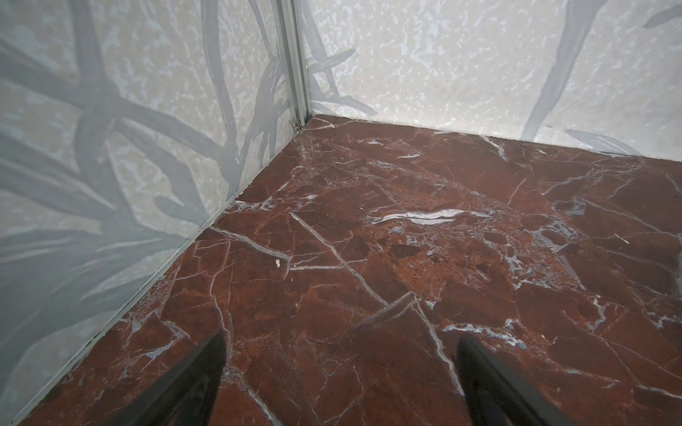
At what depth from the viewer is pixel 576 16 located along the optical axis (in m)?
0.285

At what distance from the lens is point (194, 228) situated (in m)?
0.326

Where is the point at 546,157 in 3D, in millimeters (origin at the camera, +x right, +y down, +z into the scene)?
(273, -67, 317)

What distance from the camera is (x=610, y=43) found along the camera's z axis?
0.945ft

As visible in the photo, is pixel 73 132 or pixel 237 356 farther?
pixel 73 132

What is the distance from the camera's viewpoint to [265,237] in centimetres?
25.0

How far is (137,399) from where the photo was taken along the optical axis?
63mm

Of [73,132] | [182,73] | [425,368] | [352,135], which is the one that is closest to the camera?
[425,368]

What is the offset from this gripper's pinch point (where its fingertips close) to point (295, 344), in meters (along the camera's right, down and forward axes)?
(-0.032, 0.042, 0.084)

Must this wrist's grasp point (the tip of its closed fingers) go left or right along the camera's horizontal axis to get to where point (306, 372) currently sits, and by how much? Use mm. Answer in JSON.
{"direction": "left", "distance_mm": 23}

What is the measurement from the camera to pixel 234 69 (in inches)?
13.16

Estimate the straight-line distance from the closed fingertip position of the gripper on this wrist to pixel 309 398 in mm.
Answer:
91

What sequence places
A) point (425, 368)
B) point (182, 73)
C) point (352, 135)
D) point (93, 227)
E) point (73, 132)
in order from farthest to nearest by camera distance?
point (352, 135) > point (182, 73) > point (93, 227) > point (73, 132) > point (425, 368)

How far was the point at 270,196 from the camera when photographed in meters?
0.294

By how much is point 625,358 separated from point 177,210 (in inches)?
16.84

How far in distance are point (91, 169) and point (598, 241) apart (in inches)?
18.48

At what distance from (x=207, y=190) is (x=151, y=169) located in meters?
0.077

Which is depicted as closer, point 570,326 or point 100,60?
point 570,326

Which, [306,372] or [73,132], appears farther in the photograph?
[73,132]

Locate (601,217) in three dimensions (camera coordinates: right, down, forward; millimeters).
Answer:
(266, 6, 244)

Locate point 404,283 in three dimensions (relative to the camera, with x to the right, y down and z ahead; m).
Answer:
(0.055, 0.058, 0.207)

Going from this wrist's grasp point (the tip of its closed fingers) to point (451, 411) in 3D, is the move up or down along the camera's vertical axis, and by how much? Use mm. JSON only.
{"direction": "down", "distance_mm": 65}

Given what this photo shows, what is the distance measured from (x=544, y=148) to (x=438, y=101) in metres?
0.162

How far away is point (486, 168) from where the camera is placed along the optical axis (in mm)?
308

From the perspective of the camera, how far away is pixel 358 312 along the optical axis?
7.58 inches

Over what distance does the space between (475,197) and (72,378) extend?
382 millimetres

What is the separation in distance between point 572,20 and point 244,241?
452 mm
